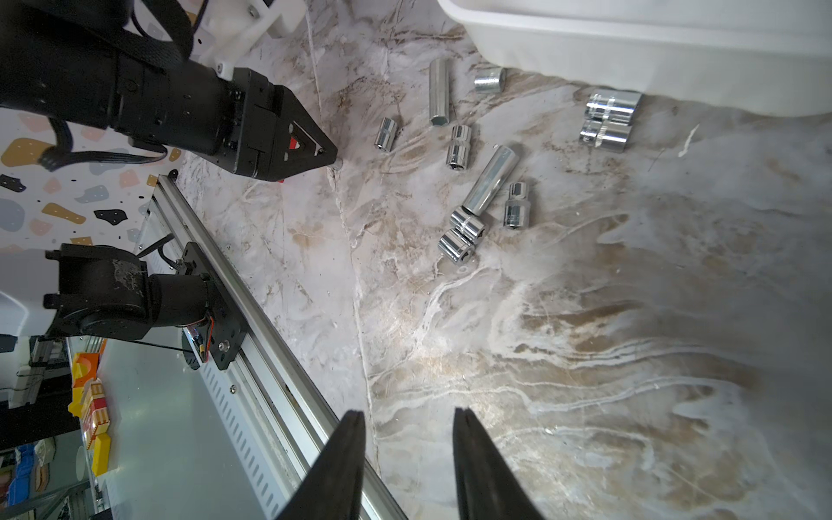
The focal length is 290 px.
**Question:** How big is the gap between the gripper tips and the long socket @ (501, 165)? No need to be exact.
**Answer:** That's about 17 centimetres.

